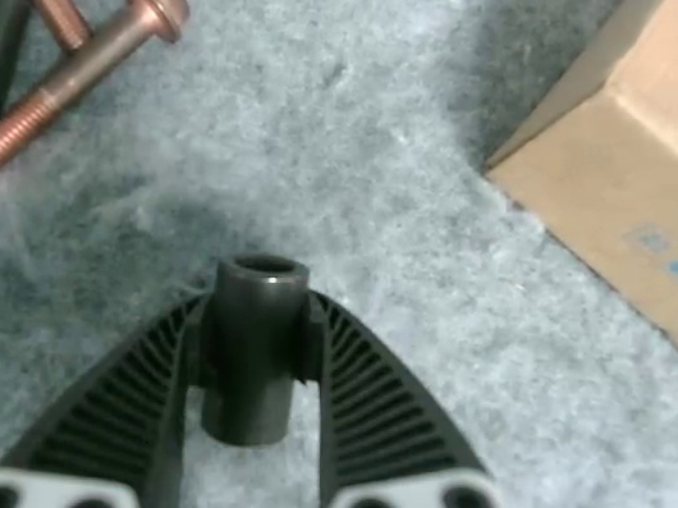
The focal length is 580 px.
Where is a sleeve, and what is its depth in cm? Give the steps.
Pixel: (252, 367)
Edge pixels: (255, 255), (255, 444)
Size in the image = 444 − 255 = 189 px
Actual size ≈ 3.9 cm
Depth = focal length × actual size ÷ size in the image = 580 × 3.9 ÷ 189 = 12.0 cm
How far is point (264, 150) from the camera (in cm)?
15.9
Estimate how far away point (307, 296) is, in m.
0.122
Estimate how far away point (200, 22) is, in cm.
16.9
